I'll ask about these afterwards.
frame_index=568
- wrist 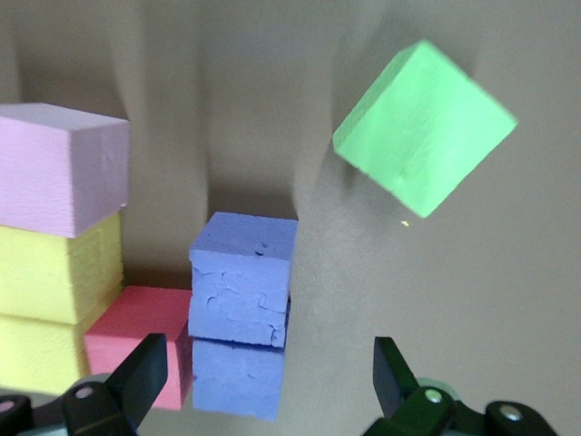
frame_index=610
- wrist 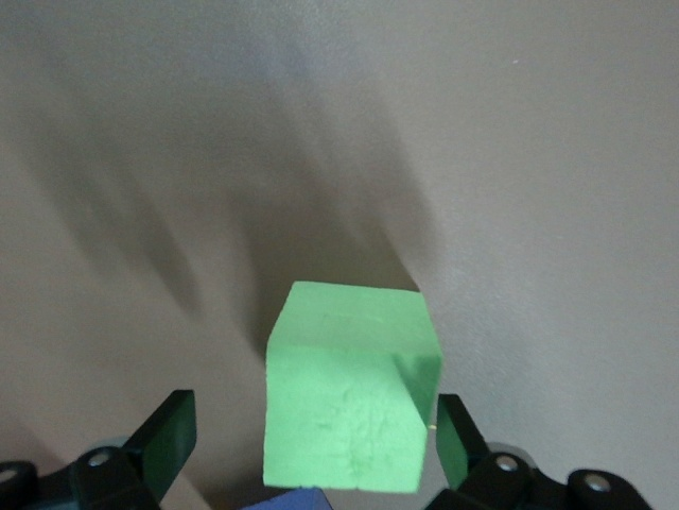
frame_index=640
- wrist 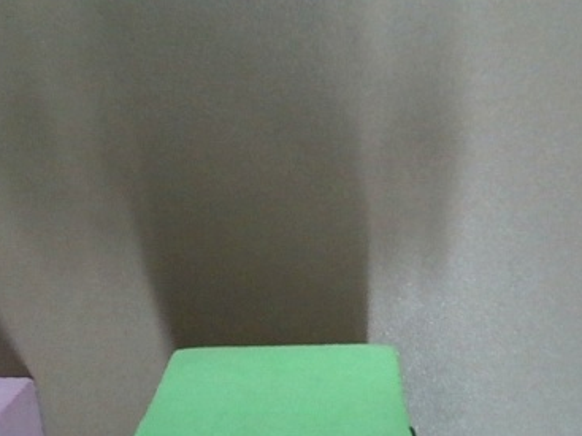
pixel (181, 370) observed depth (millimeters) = 148
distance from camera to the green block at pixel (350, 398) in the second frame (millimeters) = 141
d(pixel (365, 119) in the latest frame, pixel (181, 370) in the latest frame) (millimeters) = 88
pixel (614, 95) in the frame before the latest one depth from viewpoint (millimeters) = 165
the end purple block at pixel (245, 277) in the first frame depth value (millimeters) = 181
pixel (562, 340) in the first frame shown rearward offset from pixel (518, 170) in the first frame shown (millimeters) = 44
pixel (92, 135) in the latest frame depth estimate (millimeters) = 189
